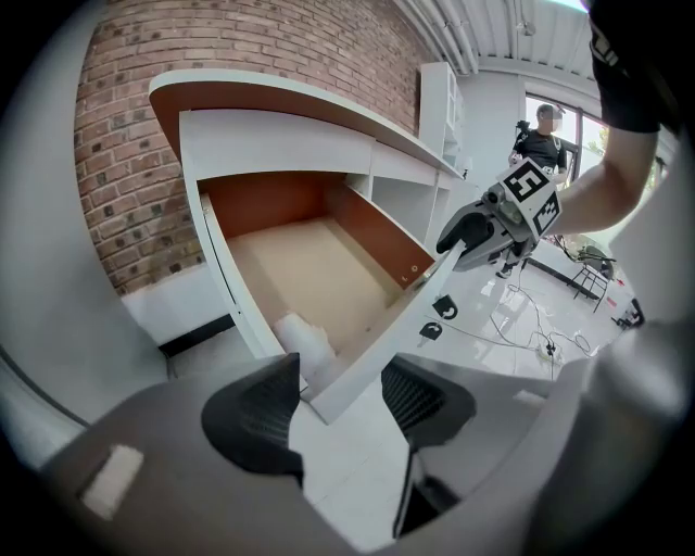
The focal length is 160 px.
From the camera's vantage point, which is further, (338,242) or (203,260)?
(203,260)

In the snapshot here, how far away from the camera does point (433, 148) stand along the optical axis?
3.871 ft

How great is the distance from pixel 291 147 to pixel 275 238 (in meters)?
0.175

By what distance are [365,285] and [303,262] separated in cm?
12.7

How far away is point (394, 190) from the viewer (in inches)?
30.64

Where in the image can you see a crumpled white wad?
[302, 339]

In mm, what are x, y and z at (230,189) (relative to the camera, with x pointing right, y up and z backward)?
(-185, 139, -220)

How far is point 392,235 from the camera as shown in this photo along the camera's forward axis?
0.316 metres

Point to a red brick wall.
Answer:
(118, 142)

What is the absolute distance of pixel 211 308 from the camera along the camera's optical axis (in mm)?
631

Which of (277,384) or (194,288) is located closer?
(277,384)

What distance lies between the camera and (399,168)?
1.284ft

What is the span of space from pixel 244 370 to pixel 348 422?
0.598 metres

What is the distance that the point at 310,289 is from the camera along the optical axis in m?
0.275

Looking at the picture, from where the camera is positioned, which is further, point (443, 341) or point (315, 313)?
point (443, 341)

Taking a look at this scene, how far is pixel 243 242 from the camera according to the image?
280mm

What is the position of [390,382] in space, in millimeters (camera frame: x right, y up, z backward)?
(27, -63, -83)

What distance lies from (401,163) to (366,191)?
0.568 feet

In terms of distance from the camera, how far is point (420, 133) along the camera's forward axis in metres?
1.179
